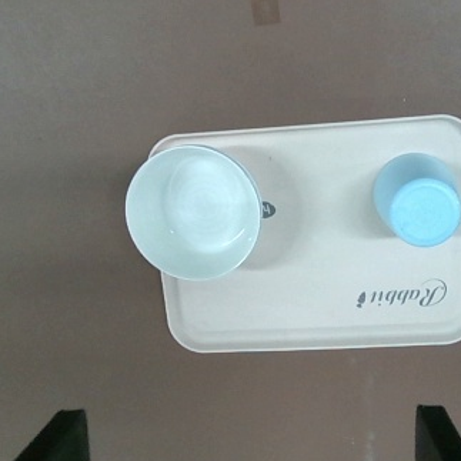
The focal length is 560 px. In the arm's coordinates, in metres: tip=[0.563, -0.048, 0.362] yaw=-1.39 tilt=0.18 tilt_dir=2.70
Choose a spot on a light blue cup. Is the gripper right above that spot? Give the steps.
Light blue cup: at (417, 201)
Spot straight below the gripper: (319, 185)
Error right in the image ~ 0.081 m
Error up in the image ~ 0.003 m
Image right, in the arm's axes = (cos(yaw), sin(yaw)) = (cos(-1.39), sin(-1.39)) = (0.180, -0.984)
Image up, in the arm's axes = (-sin(yaw), cos(yaw)) = (0.984, 0.180)
Move = error right * image right + error up * image up = 0.081 * (0.180, -0.984) + 0.003 * (0.984, 0.180) = (0.018, -0.079) m
Goal = tip + move = (0.563, -0.048) + (0.018, -0.079) = (0.581, -0.127) m
Distance to move = sqrt(0.018**2 + (-0.079)**2) = 0.081 m
Lined up (within 0.02 m)? 0.081 >= 0.02, so no
